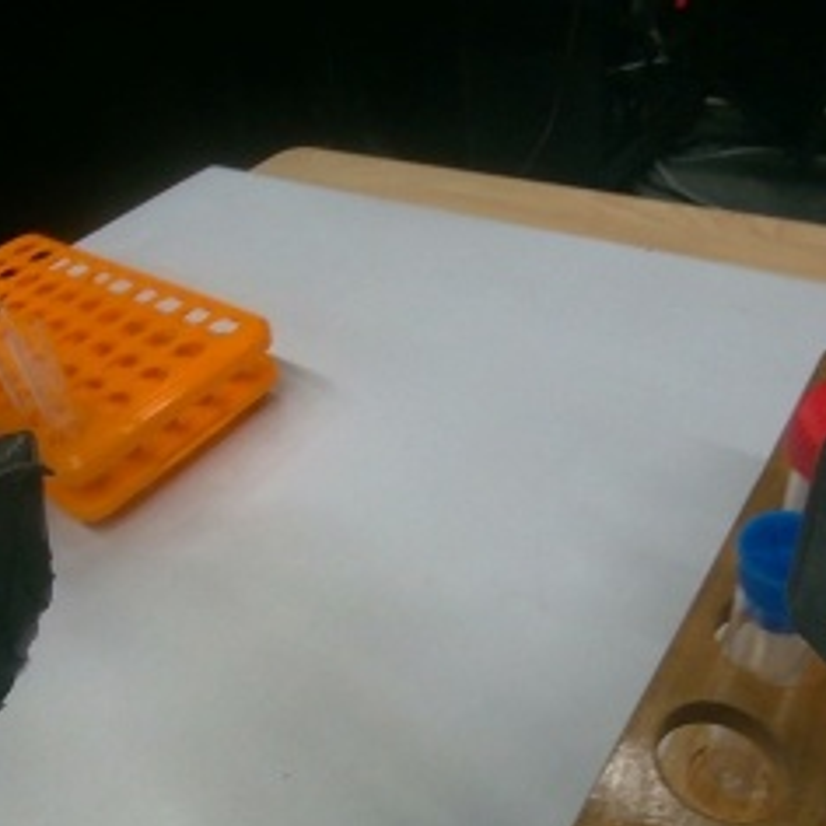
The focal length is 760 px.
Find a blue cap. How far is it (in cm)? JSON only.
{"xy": [768, 533], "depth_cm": 13.4}
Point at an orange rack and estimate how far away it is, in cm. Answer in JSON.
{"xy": [155, 369], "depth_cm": 35.6}
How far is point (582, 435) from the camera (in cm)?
33.2
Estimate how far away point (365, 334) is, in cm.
42.5
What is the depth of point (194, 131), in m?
1.376
